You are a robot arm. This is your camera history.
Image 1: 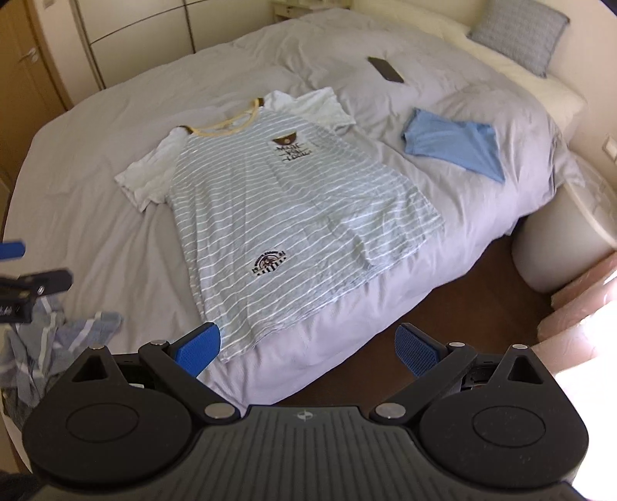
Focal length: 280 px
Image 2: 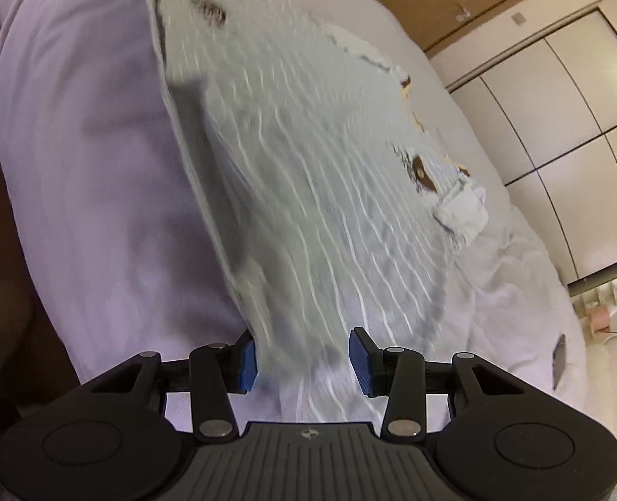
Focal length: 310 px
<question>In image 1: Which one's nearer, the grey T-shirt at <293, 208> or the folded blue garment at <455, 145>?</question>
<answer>the grey T-shirt</answer>
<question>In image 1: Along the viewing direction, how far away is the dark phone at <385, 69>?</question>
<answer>80.5 cm</answer>
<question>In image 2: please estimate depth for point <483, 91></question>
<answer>175.1 cm</answer>
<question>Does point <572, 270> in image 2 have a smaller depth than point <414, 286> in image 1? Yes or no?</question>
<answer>no</answer>
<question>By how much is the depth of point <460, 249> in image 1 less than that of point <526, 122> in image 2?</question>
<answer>103.4 cm</answer>
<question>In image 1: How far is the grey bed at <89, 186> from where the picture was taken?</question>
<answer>64.9 cm</answer>
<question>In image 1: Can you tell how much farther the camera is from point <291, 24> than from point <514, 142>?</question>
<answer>42.5 cm</answer>
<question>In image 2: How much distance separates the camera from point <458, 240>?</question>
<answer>44.8 cm</answer>
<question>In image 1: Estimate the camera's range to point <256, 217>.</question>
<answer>57.4 cm</answer>
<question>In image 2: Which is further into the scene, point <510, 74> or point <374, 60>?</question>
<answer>point <510, 74></answer>
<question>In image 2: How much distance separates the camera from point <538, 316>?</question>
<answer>47.0 cm</answer>
